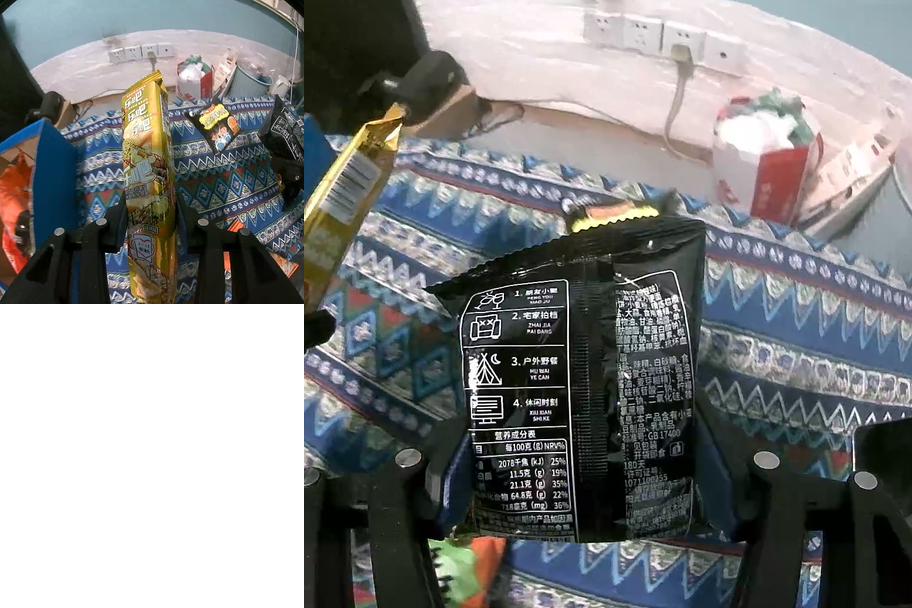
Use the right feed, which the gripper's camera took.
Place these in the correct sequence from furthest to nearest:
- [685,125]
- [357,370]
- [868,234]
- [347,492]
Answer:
[685,125]
[868,234]
[357,370]
[347,492]

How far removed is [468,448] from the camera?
0.08 metres

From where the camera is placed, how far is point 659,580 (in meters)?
0.18

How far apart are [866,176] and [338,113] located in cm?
117.2

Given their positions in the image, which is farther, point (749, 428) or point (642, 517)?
point (749, 428)

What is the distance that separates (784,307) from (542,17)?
2.565 ft

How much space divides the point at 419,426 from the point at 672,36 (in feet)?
2.48

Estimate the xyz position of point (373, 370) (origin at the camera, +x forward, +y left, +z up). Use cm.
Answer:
(22.5, 17.2, -5.1)

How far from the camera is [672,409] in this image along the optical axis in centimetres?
9.7

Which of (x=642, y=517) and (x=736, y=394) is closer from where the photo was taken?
(x=642, y=517)

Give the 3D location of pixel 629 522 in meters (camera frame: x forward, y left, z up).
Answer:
(0.089, -0.007, -0.062)

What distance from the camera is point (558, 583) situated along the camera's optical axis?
6.93 inches

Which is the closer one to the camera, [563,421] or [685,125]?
[563,421]

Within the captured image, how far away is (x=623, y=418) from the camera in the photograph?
0.09 meters

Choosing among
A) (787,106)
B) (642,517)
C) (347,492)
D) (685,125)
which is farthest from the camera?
(685,125)

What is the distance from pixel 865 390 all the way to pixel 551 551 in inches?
10.16

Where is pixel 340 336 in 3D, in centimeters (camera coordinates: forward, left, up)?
(22.6, 20.8, -2.6)

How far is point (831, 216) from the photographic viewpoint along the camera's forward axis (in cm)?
61.9

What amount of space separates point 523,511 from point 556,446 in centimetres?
2.2

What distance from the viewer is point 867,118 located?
1.689 feet

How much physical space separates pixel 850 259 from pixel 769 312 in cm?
9.3

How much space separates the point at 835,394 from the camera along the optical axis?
0.23 meters

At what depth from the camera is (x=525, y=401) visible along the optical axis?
0.09m
